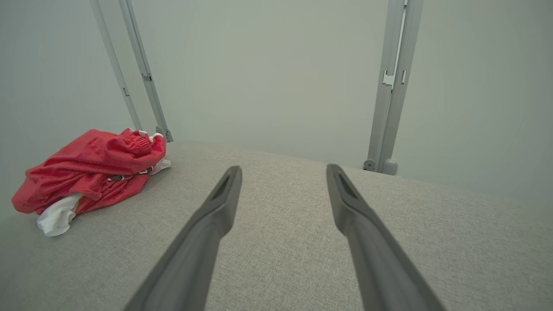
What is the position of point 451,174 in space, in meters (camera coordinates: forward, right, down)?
(0.590, 0.494, 0.056)

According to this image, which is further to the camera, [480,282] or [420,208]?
[420,208]

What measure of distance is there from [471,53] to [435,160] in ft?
0.911

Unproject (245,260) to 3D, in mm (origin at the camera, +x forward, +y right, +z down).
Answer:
(228, -33, 114)

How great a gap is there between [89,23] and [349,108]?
970mm

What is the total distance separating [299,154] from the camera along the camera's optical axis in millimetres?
783

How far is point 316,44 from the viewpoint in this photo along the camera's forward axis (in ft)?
1.964

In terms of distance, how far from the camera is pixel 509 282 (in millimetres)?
186

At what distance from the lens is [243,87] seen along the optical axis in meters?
0.772

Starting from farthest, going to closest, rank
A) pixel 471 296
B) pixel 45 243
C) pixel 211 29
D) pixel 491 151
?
pixel 211 29 → pixel 491 151 → pixel 45 243 → pixel 471 296

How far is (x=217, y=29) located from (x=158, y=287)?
828mm

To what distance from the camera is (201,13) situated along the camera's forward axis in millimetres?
719

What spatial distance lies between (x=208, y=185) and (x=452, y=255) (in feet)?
1.103

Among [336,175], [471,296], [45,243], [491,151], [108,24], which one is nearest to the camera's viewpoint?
[336,175]

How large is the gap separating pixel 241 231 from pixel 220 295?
76 mm

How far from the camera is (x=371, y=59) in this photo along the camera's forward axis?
1.817ft

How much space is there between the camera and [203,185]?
36.1 centimetres

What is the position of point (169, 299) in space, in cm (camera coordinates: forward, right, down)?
(5.1, -2.6, 3.5)

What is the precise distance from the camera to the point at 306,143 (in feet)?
2.466

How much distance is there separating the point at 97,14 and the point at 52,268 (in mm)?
923

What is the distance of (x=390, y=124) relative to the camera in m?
0.609

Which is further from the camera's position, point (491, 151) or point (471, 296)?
point (491, 151)

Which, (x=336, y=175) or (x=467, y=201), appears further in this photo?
(x=467, y=201)
